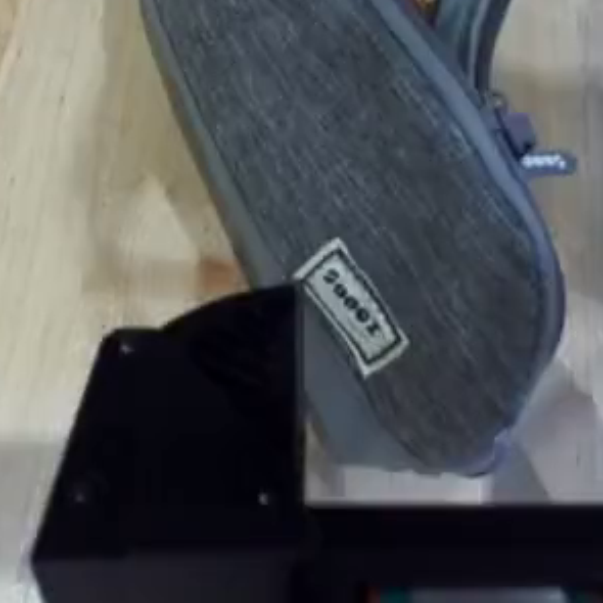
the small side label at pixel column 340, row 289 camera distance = 0.21 m
